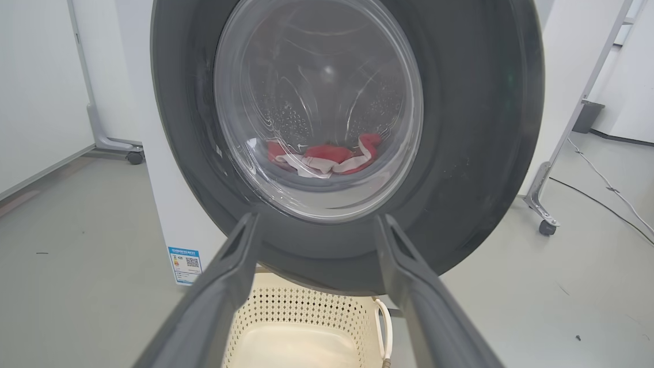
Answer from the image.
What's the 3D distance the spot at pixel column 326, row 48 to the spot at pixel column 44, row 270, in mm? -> 824 mm
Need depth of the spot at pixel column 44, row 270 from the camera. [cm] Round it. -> 63 cm
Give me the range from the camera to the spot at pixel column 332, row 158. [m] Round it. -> 0.53 m
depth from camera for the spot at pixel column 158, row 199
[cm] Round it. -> 52 cm
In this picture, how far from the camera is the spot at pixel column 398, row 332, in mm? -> 601 mm
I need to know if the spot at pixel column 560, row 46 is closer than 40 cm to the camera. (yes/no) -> No
